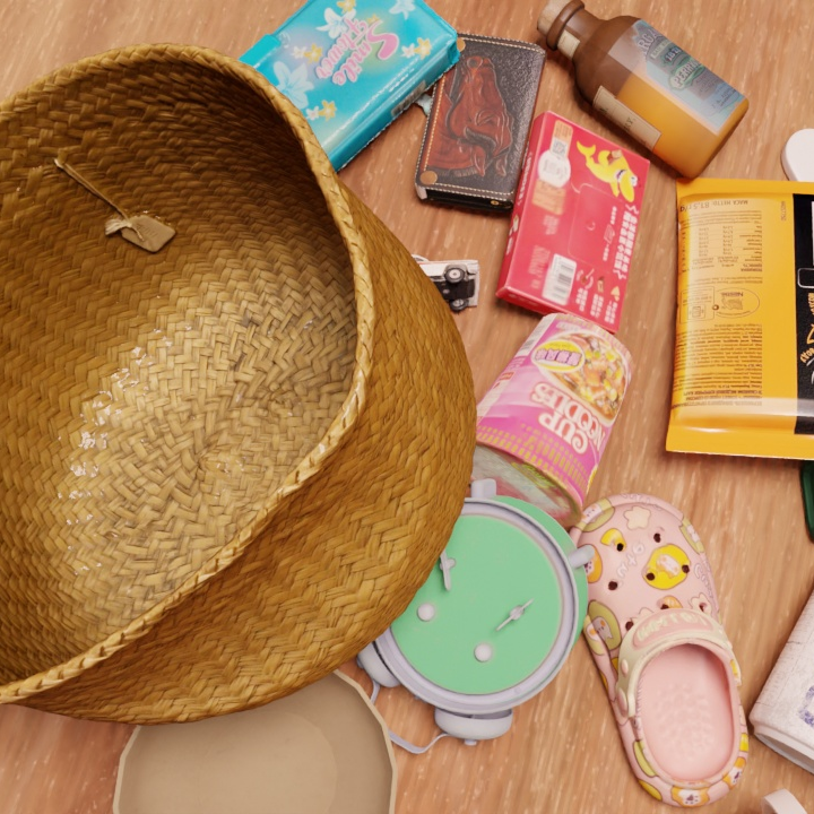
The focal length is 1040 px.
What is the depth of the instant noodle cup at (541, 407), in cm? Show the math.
Edges: (583, 318), (514, 497)
True size ≈ 12.1 cm
Size in the image = √((583 - 514)² + (497 - 318)²) = 192 px
Distance from the camera = focal length · true size / size in the image = 1040 · 12.1 / 192 = 65.5 cm
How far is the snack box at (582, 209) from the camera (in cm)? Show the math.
Edges: (577, 124), (540, 313)
True size ≈ 13.1 cm
Size in the image = √((577 - 540)² + (313 - 124)²) = 193 px
Distance from the camera = focal length · true size / size in the image = 1040 · 13.1 / 193 = 70.6 cm
